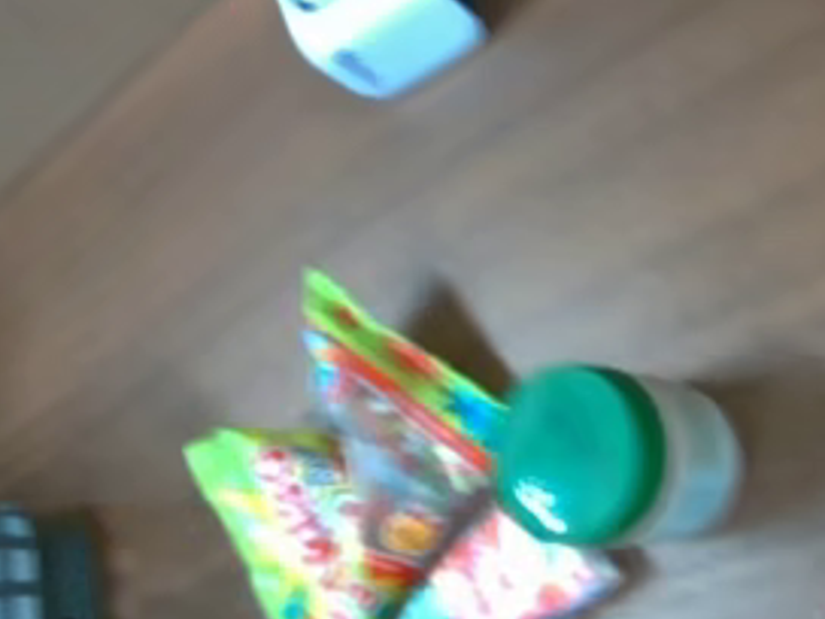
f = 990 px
how wide would u say the jar is
Answer: 5.9 centimetres.
Measure longest side of the jar.
Answer: 9.7 centimetres.
Estimate how far from the lens the jar is.
Answer: 33.9 centimetres.
For this image, determine the depth of the small packet located at column 514, row 581.
Answer: 42.2 centimetres.
